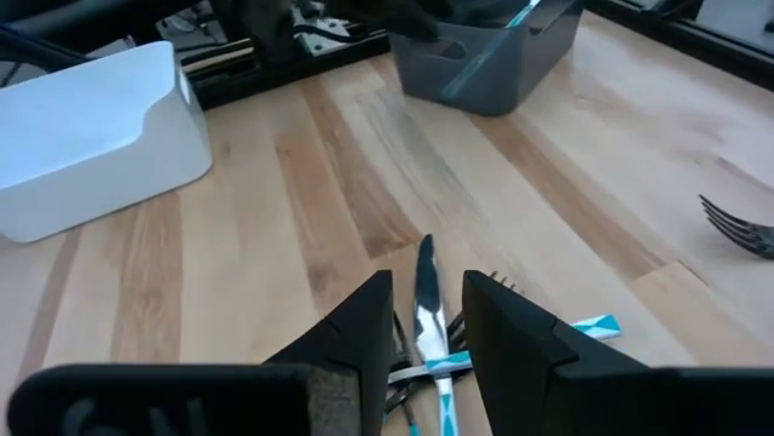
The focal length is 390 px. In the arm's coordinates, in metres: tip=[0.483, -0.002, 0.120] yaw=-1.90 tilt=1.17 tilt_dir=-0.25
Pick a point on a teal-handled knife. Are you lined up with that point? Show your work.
Teal-handled knife: at (431, 339)
Where the gripper would land if lowered straight down: (459, 424)
Gap right in the picture ≈ -0.010 m
Gap up in the picture ≈ 0.046 m
Picture right, in the arm's axes = (cos(yaw), sin(yaw)) = (cos(-1.90), sin(-1.90)) = (-0.323, -0.946)
Picture up, in the arm's axes = (-sin(yaw), cos(yaw)) = (0.946, -0.323)
Move = gap right * picture right + gap up * picture up = -0.010 * (-0.323, -0.946) + 0.046 * (0.946, -0.323) = (0.047, -0.005) m
Goal = tip + move = (0.483, -0.002) + (0.047, -0.005) = (0.530, -0.007) m
Distance to move = sqrt(0.047^2 + (-0.005)^2) = 0.047 m
Lined up (within 0.02 m)? 0.047 >= 0.02, so no
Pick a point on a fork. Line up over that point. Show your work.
Fork: at (751, 235)
Where the gripper would land if lowered straight down: (459, 424)
Gap right in the picture ≈ 0.189 m
Gap up in the picture ≈ 0.097 m
Picture right, in the arm's axes = (cos(yaw), sin(yaw)) = (cos(-1.90), sin(-1.90)) = (-0.323, -0.946)
Picture up, in the arm's axes = (-sin(yaw), cos(yaw)) = (0.946, -0.323)
Move = gap right * picture right + gap up * picture up = 0.189 * (-0.323, -0.946) + 0.097 * (0.946, -0.323) = (0.031, -0.210) m
Goal = tip + move = (0.483, -0.002) + (0.031, -0.210) = (0.514, -0.212) m
Distance to move = sqrt(0.031^2 + (-0.210)^2) = 0.212 m
Lined up already (within 0.02 m)? 0.212 >= 0.02, so no
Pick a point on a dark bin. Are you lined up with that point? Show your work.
Dark bin: at (474, 72)
Where the gripper would land if lowered straight down: (459, 424)
Gap right in the picture ≈ 0.049 m
Gap up in the picture ≈ 0.267 m
Picture right, in the arm's axes = (cos(yaw), sin(yaw)) = (cos(-1.90), sin(-1.90)) = (-0.323, -0.946)
Picture up, in the arm's axes = (-sin(yaw), cos(yaw)) = (0.946, -0.323)
Move = gap right * picture right + gap up * picture up = 0.049 * (-0.323, -0.946) + 0.267 * (0.946, -0.323) = (0.237, -0.133) m
Goal = tip + move = (0.483, -0.002) + (0.237, -0.133) = (0.720, -0.135) m
Distance to move = sqrt(0.237^2 + (-0.133)^2) = 0.272 m
Lined up (within 0.02 m)? 0.272 >= 0.02, so no
